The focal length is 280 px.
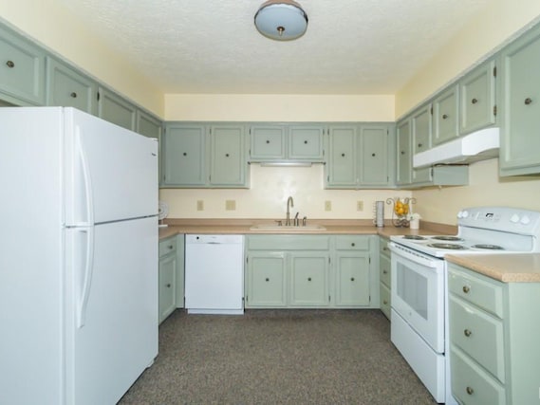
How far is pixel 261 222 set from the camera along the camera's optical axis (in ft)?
11.2

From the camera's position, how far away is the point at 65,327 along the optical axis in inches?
51.0

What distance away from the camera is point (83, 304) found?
1.33m

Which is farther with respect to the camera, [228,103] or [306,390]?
[228,103]

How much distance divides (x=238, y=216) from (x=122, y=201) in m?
1.89

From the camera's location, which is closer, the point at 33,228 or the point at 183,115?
the point at 33,228

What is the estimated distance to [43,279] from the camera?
1.28 m

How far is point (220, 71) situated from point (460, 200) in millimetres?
2524

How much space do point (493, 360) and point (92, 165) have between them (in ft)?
6.79

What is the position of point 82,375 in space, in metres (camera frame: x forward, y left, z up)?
(1.34, 0.88, -0.81)

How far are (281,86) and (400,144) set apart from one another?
4.82 ft

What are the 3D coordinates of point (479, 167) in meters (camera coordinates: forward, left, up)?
(2.09, -1.63, 0.27)

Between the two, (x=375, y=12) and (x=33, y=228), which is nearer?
(x=33, y=228)

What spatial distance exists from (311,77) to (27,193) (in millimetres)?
2519

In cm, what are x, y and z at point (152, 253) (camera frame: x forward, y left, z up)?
(196, 81, -36)

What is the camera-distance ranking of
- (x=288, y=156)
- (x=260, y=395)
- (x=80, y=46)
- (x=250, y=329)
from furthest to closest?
(x=288, y=156), (x=250, y=329), (x=80, y=46), (x=260, y=395)

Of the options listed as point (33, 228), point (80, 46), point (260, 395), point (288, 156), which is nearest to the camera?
point (33, 228)

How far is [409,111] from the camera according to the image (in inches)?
105

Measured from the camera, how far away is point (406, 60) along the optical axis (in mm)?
2490

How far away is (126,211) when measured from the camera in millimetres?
1652

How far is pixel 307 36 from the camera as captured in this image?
2.14 metres

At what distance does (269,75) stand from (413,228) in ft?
7.14

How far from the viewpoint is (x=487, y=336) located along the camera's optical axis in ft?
4.08
